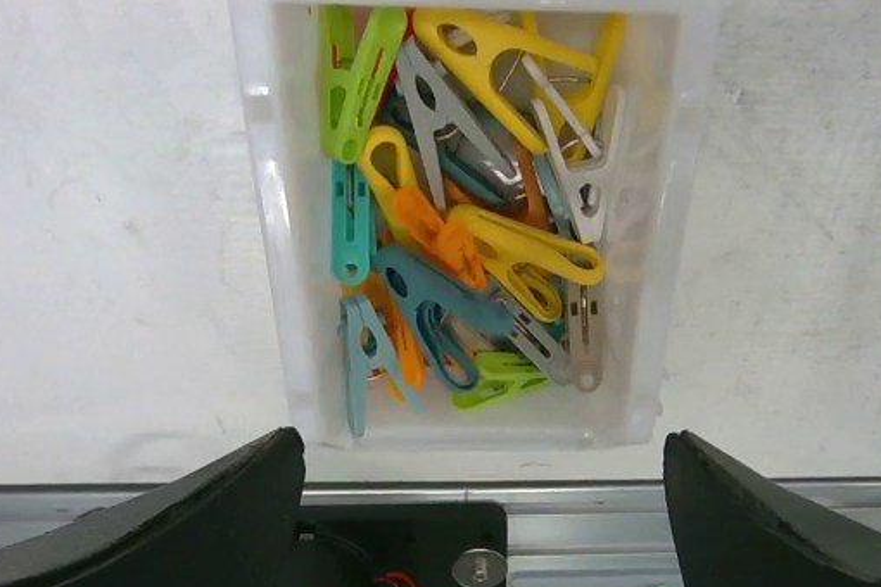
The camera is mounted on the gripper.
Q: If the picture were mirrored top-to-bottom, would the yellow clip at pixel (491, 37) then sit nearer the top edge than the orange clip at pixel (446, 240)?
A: no
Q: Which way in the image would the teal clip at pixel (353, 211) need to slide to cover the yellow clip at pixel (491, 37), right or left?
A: right
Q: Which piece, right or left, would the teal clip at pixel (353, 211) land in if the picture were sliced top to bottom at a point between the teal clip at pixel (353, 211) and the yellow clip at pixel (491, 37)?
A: left
